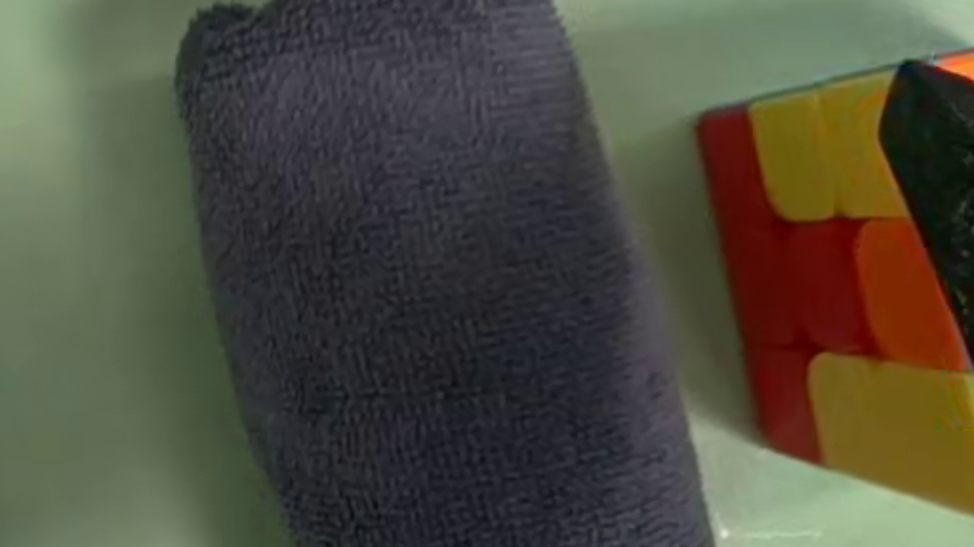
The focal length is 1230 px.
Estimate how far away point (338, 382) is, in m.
0.144
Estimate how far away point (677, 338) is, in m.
0.197
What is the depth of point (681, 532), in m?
0.150
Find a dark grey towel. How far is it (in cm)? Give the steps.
Pixel: (448, 347)
Opposite edges: (257, 455), (670, 347)
Size in pixels = sqrt((670 - 257)^2 + (455 - 347)^2) = 427 px
True size ≈ 5.4 cm
Distance from the camera = focal length * true size / size in pixels = 1230 * 5.4 / 427 = 15.6 cm
